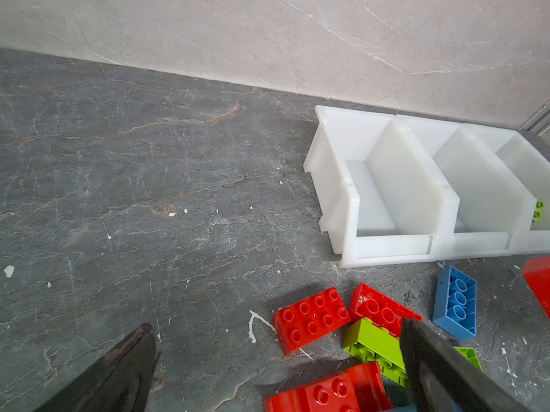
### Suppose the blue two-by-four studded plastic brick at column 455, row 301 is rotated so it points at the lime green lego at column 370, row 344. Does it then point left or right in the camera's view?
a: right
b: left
b

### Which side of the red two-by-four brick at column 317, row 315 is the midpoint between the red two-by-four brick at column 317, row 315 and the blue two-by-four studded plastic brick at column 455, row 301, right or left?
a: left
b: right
b

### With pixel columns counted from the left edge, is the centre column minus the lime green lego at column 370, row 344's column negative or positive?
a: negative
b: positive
a

